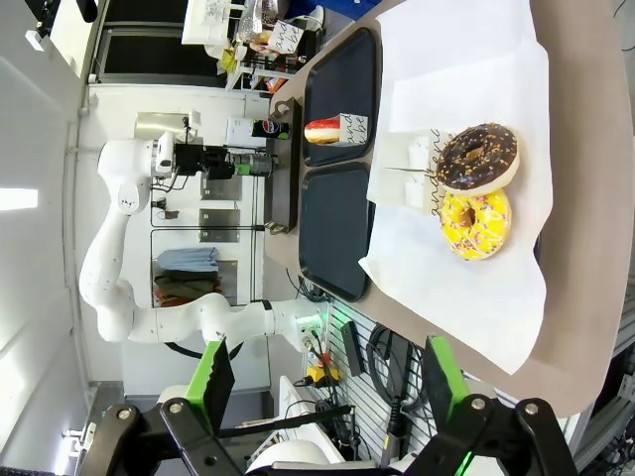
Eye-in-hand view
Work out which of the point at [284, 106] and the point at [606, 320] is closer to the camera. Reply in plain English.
Of the point at [284, 106] and the point at [606, 320], the one in front from the camera's view is the point at [606, 320].
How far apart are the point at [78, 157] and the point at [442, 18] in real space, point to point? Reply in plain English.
Measured in 3D, the distance from the point at [78, 157] to the point at [442, 18] is 15.6 feet.
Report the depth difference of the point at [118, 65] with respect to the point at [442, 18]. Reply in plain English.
Relative to the point at [442, 18], the point at [118, 65] is further back by 11.3 feet.
